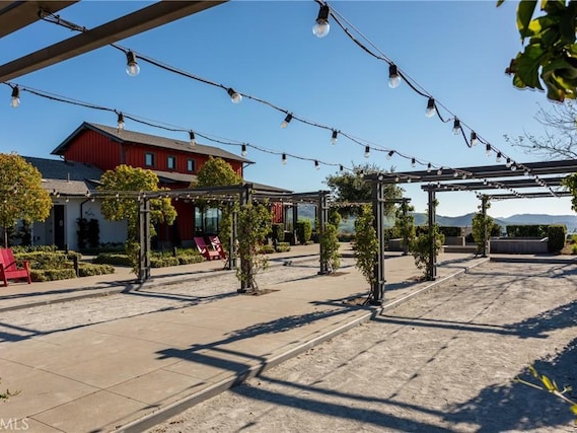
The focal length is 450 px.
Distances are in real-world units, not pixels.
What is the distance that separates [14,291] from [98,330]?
5.23 metres

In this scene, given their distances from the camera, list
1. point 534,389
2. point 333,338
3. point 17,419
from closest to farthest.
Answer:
point 17,419 → point 534,389 → point 333,338

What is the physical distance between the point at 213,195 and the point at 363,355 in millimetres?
11590

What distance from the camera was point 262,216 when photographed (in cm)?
1121

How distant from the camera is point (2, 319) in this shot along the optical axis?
8.27 metres

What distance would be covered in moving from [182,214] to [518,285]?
745 inches

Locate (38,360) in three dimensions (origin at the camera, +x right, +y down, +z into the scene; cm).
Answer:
(-318, 183, 568)

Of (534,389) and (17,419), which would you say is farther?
(534,389)

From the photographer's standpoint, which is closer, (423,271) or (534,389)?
(534,389)

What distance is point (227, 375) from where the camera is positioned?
5072 millimetres

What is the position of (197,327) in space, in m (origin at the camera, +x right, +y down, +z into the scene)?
(-1.50, 1.82, 7.41)

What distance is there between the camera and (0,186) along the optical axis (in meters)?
14.7

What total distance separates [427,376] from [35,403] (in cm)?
419

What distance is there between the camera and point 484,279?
13714mm

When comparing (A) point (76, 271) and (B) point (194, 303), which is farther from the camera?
(A) point (76, 271)

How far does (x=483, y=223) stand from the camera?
19668mm

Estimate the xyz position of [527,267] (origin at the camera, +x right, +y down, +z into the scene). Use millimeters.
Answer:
(8892, 1885, 17022)

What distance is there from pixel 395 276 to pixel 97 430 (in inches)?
437

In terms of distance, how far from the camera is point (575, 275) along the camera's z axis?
1441cm

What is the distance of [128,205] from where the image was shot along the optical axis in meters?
19.1

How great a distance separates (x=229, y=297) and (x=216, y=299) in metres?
0.37

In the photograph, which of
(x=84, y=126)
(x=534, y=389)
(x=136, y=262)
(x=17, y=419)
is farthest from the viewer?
(x=84, y=126)

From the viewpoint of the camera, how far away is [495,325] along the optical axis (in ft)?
25.8
